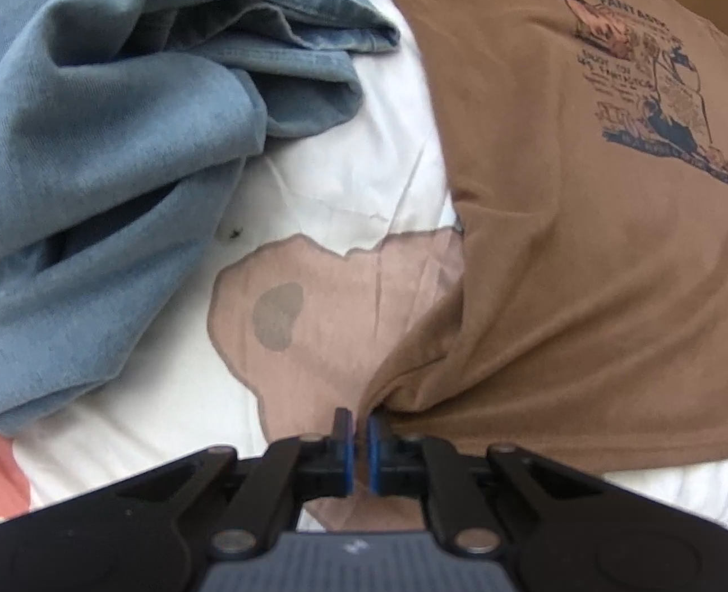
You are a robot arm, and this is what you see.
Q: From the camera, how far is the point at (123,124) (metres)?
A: Around 0.120 m.
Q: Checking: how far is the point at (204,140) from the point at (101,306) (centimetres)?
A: Around 7.8 cm.
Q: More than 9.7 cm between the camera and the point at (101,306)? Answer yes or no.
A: Yes.
